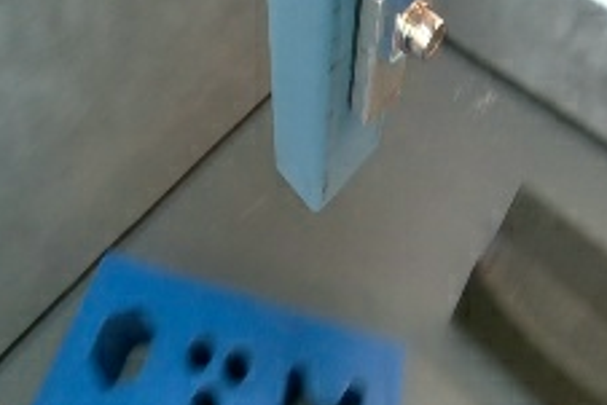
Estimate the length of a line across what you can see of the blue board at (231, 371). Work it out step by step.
Physical span: about 23.2 cm
Endpoints: (52, 371), (401, 371)
Apparent span = 401 - 52 = 349 px
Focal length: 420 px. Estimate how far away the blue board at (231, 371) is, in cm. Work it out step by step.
Depth = focal length * physical span / apparent span = 420 * 23.2 / 349 = 27.9 cm
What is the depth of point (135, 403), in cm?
26.7
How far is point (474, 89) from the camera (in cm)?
46.9
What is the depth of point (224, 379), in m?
0.28
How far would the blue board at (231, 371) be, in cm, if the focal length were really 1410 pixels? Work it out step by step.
Depth = focal length * physical span / apparent span = 1410 * 23.2 / 349 = 93.7 cm
